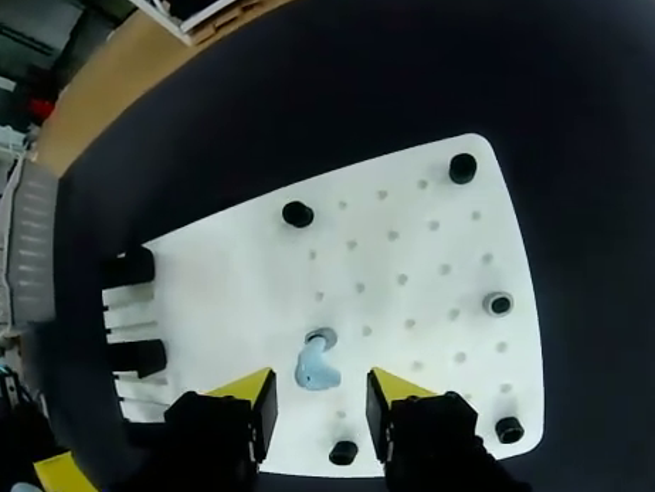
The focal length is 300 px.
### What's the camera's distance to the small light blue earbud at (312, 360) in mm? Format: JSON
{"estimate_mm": 109}

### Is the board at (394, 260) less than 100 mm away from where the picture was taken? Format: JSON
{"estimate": false}

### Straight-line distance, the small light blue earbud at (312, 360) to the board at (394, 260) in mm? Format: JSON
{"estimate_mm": 58}

